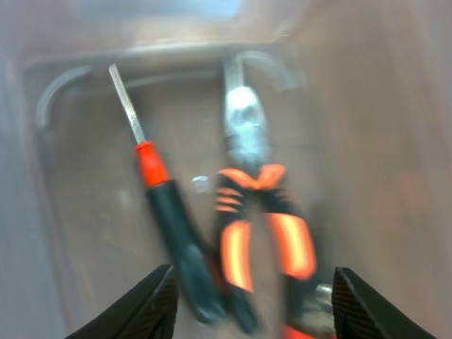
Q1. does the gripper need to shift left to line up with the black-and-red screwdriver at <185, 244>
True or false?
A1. true

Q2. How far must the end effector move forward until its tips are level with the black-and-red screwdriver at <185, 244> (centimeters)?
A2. 5.5 cm

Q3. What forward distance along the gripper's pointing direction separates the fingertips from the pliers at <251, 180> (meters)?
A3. 0.094 m

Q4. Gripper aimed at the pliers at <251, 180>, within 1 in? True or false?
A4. true

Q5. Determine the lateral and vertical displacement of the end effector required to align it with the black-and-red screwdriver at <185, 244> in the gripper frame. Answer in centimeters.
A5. 3.6 cm to the left, 3.0 cm down

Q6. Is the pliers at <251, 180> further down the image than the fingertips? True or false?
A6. false

